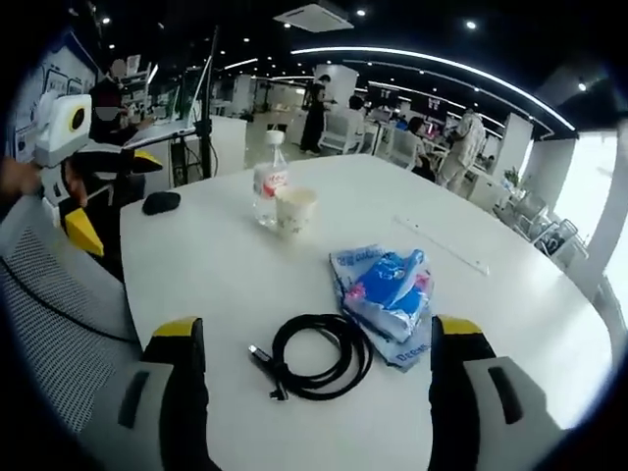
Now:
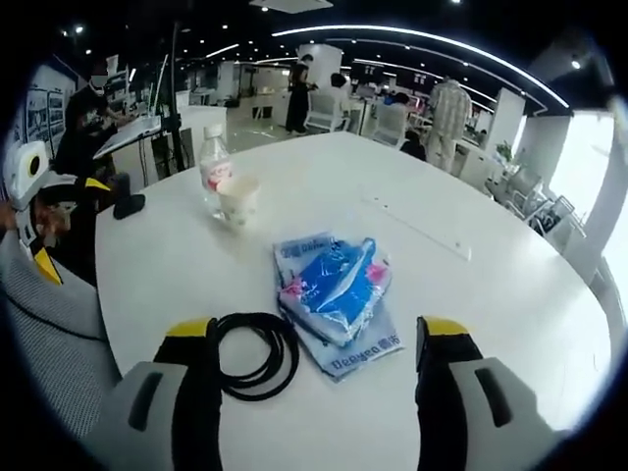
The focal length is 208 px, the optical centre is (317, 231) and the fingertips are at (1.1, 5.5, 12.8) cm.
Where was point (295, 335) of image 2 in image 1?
[362, 333]
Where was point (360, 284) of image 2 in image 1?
[413, 289]
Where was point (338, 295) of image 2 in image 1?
[401, 296]
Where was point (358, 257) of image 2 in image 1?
[413, 265]
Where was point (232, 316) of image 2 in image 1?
[301, 317]
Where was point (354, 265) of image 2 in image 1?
[411, 271]
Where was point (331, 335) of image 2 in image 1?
[392, 332]
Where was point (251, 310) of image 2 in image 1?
[319, 312]
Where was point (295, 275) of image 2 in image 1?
[353, 281]
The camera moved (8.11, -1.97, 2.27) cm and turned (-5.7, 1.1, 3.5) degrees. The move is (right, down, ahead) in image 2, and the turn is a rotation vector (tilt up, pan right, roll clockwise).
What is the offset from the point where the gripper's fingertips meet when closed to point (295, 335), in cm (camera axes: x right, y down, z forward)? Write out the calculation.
Same point in image 1: (362, 333)
Lens distortion: too large to triangulate
Depth by eye ≈ 21.8 cm
Right of the camera ≈ -2.4 cm
Down from the camera ≈ 11.9 cm
Offset = (right, down, depth) - fingertips = (-2.4, 11.9, 21.8) - (1.1, 5.5, 12.8) = (-3.5, 6.4, 9.0) cm
Between the fingers? no
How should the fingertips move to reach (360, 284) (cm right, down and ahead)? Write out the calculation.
Same point in image 1: (413, 289)
Lens distortion: too large to triangulate
Depth by eye ≈ 25.3 cm
Right of the camera ≈ 5.5 cm
Down from the camera ≈ 6.7 cm
Offset = (right, down, depth) - fingertips = (5.5, 6.7, 25.3) - (1.1, 5.5, 12.8) = (4.4, 1.2, 12.5) cm
Between the fingers? no
